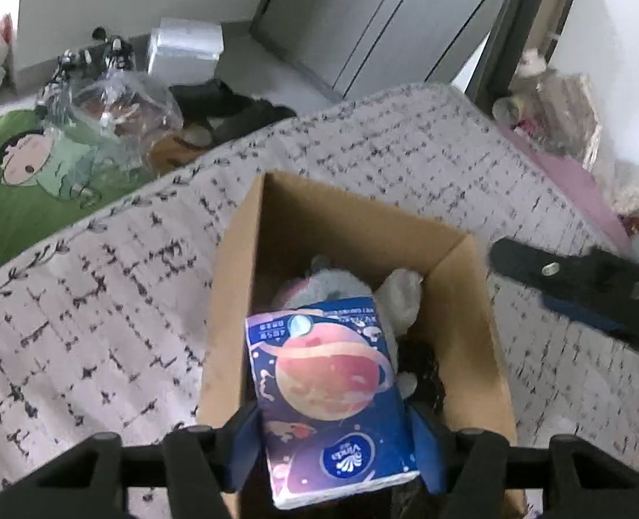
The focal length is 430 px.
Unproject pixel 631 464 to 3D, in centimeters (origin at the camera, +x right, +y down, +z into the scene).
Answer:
(33.4, 20.8, 32.7)

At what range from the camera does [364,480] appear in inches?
4.86

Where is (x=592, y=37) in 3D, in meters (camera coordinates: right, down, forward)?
(0.692, -0.610, 0.841)

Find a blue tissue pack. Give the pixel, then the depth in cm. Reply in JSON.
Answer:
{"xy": [332, 396], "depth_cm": 13.9}

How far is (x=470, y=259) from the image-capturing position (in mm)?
283

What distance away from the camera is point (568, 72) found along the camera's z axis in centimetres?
93.0

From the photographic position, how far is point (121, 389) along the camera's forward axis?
0.23 metres

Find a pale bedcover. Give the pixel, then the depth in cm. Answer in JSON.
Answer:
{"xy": [54, 328], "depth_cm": 22.8}

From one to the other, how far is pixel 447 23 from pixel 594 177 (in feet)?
2.15

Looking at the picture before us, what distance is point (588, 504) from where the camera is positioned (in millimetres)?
55

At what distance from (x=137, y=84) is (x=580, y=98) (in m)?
1.01

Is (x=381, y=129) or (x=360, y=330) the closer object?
(x=360, y=330)

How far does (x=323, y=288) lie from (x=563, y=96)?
801 millimetres

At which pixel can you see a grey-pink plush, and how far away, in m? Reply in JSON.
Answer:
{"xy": [325, 283], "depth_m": 0.229}

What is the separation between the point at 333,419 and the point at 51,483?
0.301 feet

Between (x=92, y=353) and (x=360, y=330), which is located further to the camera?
(x=92, y=353)

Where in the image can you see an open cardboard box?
[233, 293]

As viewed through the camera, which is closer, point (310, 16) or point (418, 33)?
point (418, 33)

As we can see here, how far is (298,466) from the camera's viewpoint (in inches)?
4.96

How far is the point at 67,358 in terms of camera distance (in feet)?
0.73

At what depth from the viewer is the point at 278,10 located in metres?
1.40
